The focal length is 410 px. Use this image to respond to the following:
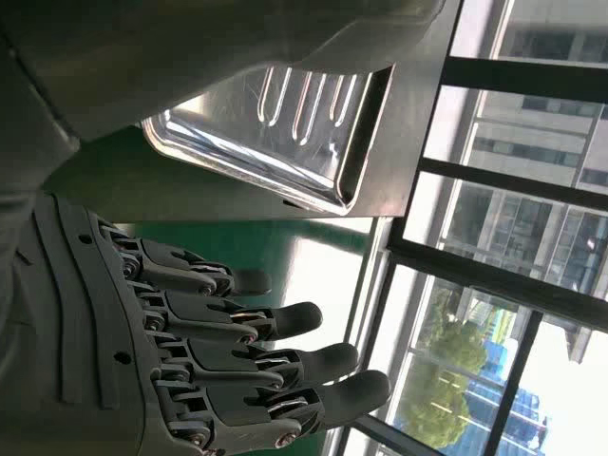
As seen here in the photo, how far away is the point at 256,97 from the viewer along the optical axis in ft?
0.80

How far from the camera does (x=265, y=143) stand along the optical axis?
26.1cm

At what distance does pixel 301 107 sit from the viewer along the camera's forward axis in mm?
279

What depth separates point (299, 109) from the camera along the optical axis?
10.89 inches

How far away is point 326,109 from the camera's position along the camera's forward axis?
0.30m
